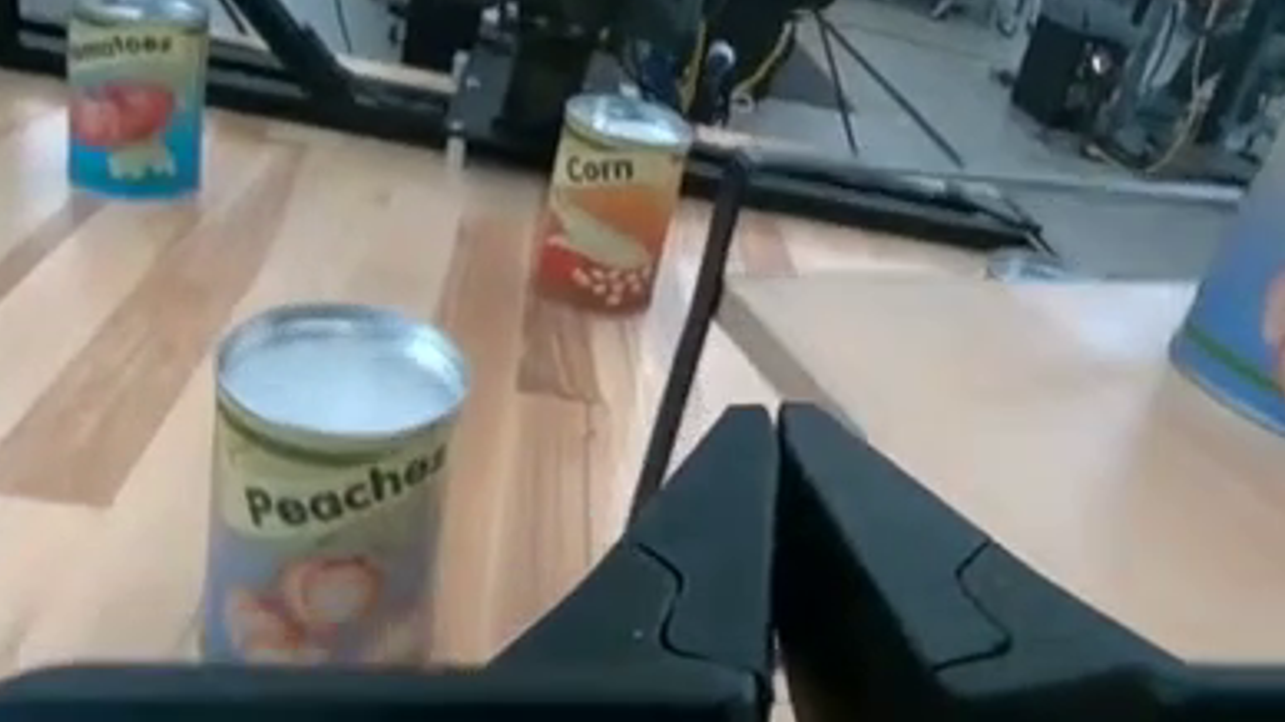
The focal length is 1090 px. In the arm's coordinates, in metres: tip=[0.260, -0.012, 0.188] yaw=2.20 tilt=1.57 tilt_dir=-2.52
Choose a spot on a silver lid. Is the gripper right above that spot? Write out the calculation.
Silver lid: pixel (349, 375)
Spot straight below the gripper: below the picture
Gap right in the picture: about -0.079 m
Gap up in the picture: about 0.162 m
Picture right, in the arm's axes = (cos(yaw), sin(yaw)) = (cos(2.20), sin(2.20)) = (-0.589, 0.808)
Picture up, in the arm's axes = (-sin(yaw), cos(yaw)) = (-0.808, -0.589)
Move = gap right * picture right + gap up * picture up = -0.079 * (-0.589, 0.808) + 0.162 * (-0.808, -0.589) = (-0.084, -0.159) m
Target = tip + move = (0.260, -0.012) + (-0.084, -0.159) = (0.176, -0.171) m
Length of the move = sqrt((-0.084)^2 + (-0.159)^2) = 0.180 m
Lined up (within 0.02 m)? 0.180 >= 0.02, so no
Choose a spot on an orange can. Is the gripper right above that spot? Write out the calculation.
Orange can: pixel (624, 134)
Spot straight below the gripper: below the picture
Gap right in the picture: about -0.019 m
Gap up in the picture: about 0.424 m
Picture right, in the arm's axes = (cos(yaw), sin(yaw)) = (cos(2.20), sin(2.20)) = (-0.589, 0.808)
Picture up, in the arm's axes = (-sin(yaw), cos(yaw)) = (-0.808, -0.589)
Move = gap right * picture right + gap up * picture up = -0.019 * (-0.589, 0.808) + 0.424 * (-0.808, -0.589) = (-0.331, -0.265) m
Target = tip + move = (0.260, -0.012) + (-0.331, -0.265) = (-0.071, -0.277) m
Length of the move = sqrt((-0.331)^2 + (-0.265)^2) = 0.424 m
Lined up (within 0.02 m)? 0.424 >= 0.02, so no
